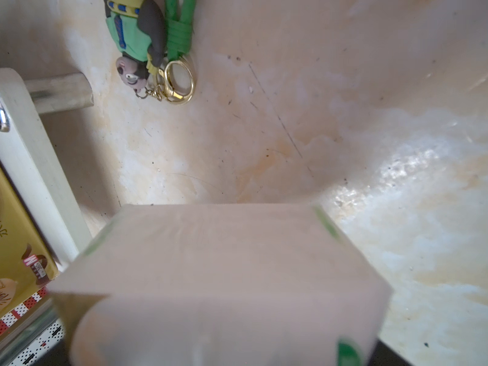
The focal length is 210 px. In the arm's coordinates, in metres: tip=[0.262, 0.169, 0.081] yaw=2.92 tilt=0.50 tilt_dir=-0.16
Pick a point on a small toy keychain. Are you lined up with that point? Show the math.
Small toy keychain: at (141, 47)
Going straight down, the gripper lands at: (264, 209)
Gap right in the image ≈ -0.079 m
Gap up in the image ≈ 0.096 m
Image right, in the arm's axes = (cos(yaw), sin(yaw)) = (cos(2.92), sin(2.92)) = (-0.976, 0.220)
Image up, in the arm's axes = (-sin(yaw), cos(yaw)) = (-0.220, -0.976)
Move = gap right × image right + gap up × image up = -0.079 × (-0.976, 0.220) + 0.096 × (-0.220, -0.976) = (0.056, -0.111) m
Target = tip + move = (0.262, 0.169) + (0.056, -0.111) = (0.318, 0.058) m
Distance to move = √(0.056² + (-0.111)²) = 0.124 m
Lined up (within 0.02 m)? 0.124 ≥ 0.02, so no
